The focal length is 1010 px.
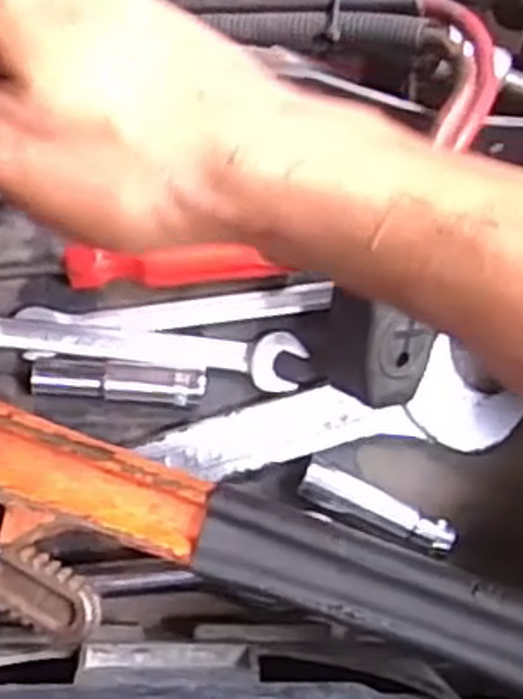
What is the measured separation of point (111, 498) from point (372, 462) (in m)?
0.116

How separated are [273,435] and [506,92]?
217 millimetres

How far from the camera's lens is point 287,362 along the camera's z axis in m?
0.396

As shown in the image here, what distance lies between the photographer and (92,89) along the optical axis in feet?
0.832

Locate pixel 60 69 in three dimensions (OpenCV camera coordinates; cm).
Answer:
(-4.9, -6.9, 25.4)

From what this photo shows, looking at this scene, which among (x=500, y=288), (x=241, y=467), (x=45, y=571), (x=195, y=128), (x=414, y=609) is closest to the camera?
(x=500, y=288)

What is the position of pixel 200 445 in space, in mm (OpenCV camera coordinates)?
(-23, 37, 390)

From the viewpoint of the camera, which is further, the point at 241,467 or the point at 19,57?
the point at 241,467

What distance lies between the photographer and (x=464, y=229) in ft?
0.749

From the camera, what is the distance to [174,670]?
341 millimetres

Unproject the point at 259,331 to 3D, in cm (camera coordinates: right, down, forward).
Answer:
(0.0, -0.7, 39.9)

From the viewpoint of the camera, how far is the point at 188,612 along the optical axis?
39.7cm

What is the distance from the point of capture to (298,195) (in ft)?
0.791

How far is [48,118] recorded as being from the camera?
254 mm

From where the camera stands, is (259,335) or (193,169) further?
(259,335)

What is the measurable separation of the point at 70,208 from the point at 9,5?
5.2cm

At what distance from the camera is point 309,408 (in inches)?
15.58

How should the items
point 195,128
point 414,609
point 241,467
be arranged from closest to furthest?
point 195,128 → point 414,609 → point 241,467

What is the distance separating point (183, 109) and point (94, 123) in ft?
0.072

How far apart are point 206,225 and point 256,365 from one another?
0.474ft

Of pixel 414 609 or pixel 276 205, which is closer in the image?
pixel 276 205

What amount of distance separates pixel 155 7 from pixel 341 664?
0.218 metres

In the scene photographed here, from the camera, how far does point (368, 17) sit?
0.409m
